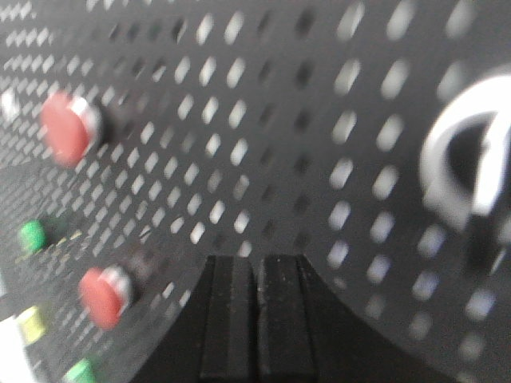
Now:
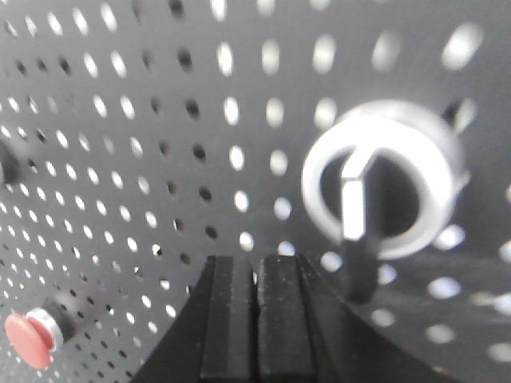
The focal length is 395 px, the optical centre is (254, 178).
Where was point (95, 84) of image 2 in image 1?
[199, 51]
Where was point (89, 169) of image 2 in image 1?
[181, 137]
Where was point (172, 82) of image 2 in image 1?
[283, 48]
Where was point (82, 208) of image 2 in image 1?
[168, 176]
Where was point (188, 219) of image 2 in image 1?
[277, 192]
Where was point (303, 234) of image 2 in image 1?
[407, 214]
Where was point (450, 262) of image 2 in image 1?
out of view
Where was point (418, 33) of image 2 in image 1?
out of view
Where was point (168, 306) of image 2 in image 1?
hidden
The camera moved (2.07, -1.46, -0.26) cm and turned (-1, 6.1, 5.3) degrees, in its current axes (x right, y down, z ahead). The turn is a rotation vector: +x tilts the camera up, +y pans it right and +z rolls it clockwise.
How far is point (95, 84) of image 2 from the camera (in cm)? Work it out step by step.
In image 1: (199, 51)
Lens distortion: small
Without the rotation = (199, 51) rotated by (1, -6.1, -5.3) degrees = (143, 48)
Parallax in x = 143 − 95 = 48 px
Pixels from centre = 143 − 254 = -111 px
Depth = (focal length × move right − pixels from centre × move ahead) ÷ parallax = (395 × 2.07 − (-111) × (-0.26)) ÷ 48 = (817.65 − 28.86) ÷ 48 = 788.79 ÷ 48 = 16.4 cm
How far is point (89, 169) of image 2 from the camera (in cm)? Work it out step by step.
In image 1: (181, 137)
Lens distortion: small
Without the rotation = (181, 137) rotated by (1, -6.1, -5.3) degrees = (132, 138)
Parallax in x = 132 − 89 = 43 px
Pixels from centre = 132 − 254 = -122 px
Depth = (focal length × move right − pixels from centre × move ahead) ÷ parallax = (395 × 2.07 − (-122) × (-0.26)) ÷ 43 = (817.65 − 31.72) ÷ 43 = 785.93 ÷ 43 = 18.3 cm
